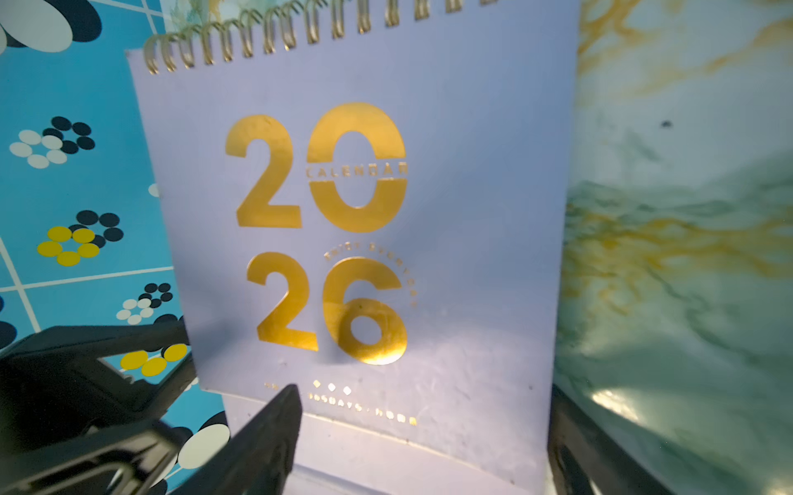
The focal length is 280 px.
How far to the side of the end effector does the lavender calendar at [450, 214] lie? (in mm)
right 11 millimetres
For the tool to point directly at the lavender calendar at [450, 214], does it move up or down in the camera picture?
up
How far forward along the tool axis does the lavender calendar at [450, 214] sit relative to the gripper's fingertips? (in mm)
12 millimetres
